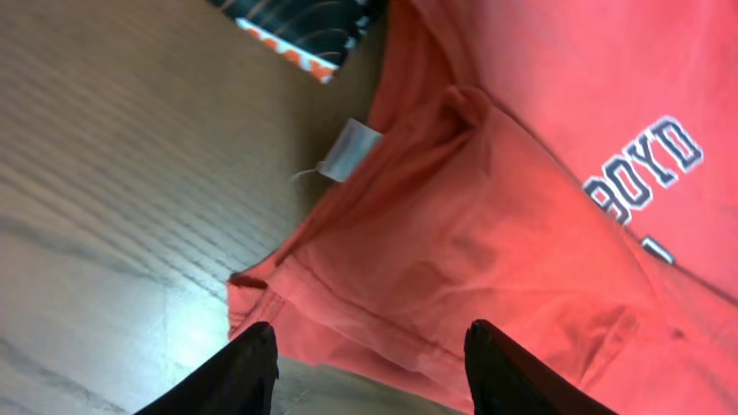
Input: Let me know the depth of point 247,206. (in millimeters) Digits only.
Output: 193
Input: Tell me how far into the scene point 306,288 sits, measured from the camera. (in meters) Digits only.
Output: 0.182
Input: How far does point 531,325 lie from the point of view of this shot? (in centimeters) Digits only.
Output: 22.3
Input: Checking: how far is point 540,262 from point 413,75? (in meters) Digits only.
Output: 0.127
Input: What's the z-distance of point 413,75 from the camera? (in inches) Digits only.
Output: 8.0
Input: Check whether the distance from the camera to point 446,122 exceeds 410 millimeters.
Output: no
